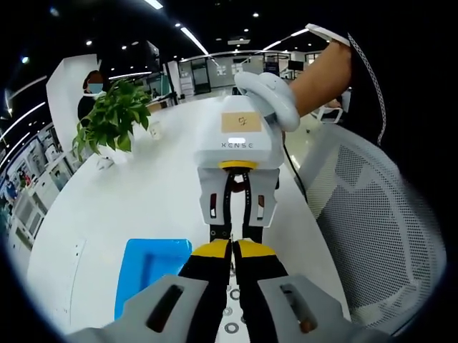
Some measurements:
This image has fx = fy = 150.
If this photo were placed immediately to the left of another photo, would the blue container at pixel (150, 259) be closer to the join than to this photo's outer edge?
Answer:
no
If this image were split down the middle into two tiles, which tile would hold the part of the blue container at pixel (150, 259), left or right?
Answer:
left
